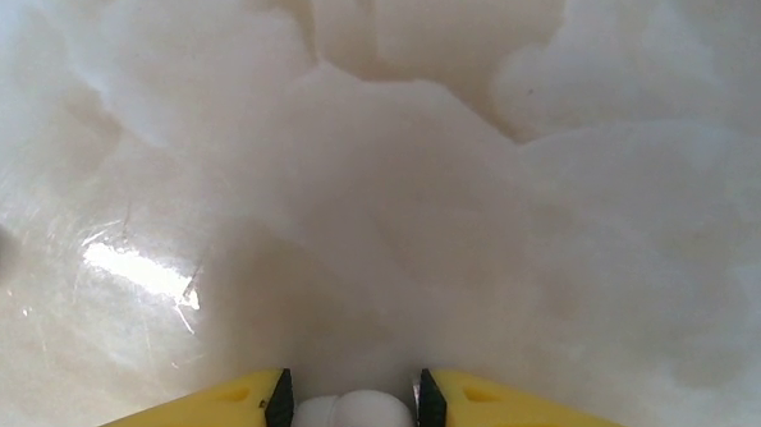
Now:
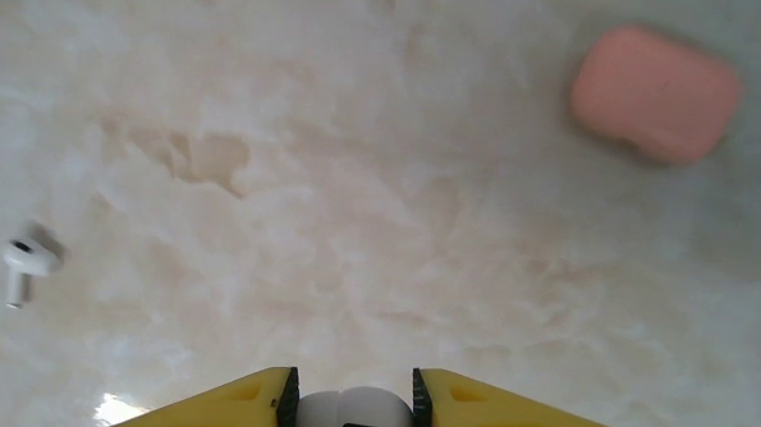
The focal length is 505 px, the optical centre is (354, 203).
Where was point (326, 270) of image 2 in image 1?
[711, 341]
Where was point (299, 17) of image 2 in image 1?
out of view
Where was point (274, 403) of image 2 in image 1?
on the gripper
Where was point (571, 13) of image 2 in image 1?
out of view
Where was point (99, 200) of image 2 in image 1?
[85, 108]
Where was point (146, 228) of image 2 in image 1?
[233, 200]
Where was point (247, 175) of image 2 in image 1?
[546, 75]
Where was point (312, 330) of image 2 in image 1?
out of view
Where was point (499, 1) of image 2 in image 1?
out of view
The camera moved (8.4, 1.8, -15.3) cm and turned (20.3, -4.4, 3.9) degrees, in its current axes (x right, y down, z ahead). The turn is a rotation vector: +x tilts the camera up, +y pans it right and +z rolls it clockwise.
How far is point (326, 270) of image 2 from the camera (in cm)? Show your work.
Match in image 1: (711, 341)
Lens distortion: small
With the camera's turn undone = (711, 341) rotated by (-20.3, 4.4, -3.9) degrees = (865, 548)
Shift in x = 865 - 326 = 539 px
Pixels from centre = 865 - 354 = 511 px
Depth = (focal length × move right - pixels from centre × move ahead) / shift = (505 × 8.4 - 511 × (-15.3)) / 539 = (4242 - (-7818.3)) / 539 = 12060.3 / 539 = 22.4 cm
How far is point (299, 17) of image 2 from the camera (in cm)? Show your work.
Match in image 1: out of view, so can't triangulate
Depth ≈ 23.4 cm
